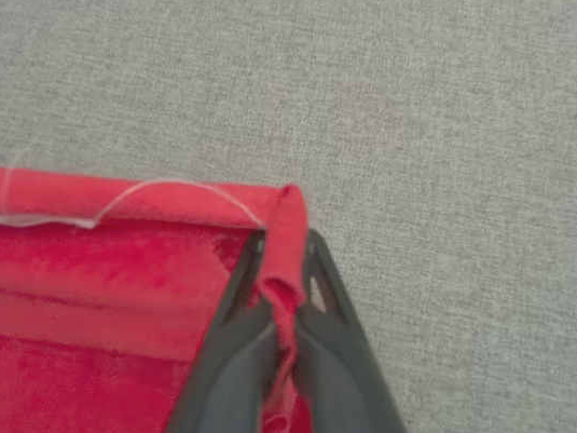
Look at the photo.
<question>Please compare point (428, 329) and point (352, 89) and say which is nearer to the camera.
a. point (352, 89)
b. point (428, 329)</question>
<answer>b</answer>
<question>Please compare point (368, 39) and point (563, 383) and say which is nearer to the camera.
a. point (563, 383)
b. point (368, 39)</question>
<answer>a</answer>
<question>Please compare point (524, 310) and point (481, 84) and say which is nearer to the camera.
a. point (481, 84)
b. point (524, 310)</question>
<answer>b</answer>
<question>Point (567, 172) is how far from the camera?
a. 9.3 cm
b. 17.4 cm
c. 32.7 cm</question>
<answer>b</answer>
<question>Distance, point (563, 383) to point (368, 39)?
a. 7.1 cm
b. 3.9 cm
c. 12.8 cm
d. 2.2 cm</question>
<answer>c</answer>
<question>How far off is point (352, 89) from point (481, 84)?
a. 4.5 cm
b. 8.5 cm
c. 16.2 cm</question>
<answer>a</answer>
